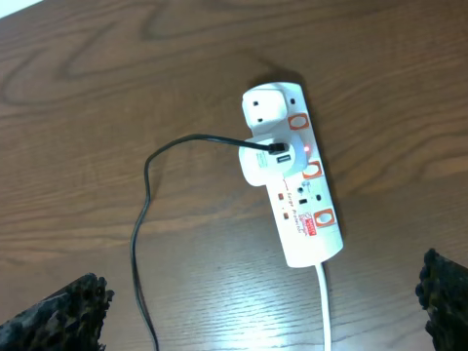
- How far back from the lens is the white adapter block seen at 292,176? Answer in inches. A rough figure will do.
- 14 inches
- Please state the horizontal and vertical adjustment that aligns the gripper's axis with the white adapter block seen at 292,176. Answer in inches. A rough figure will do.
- 2 inches right / 3 inches down
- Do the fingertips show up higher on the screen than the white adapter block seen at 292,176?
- no
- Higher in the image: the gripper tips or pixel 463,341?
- the gripper tips
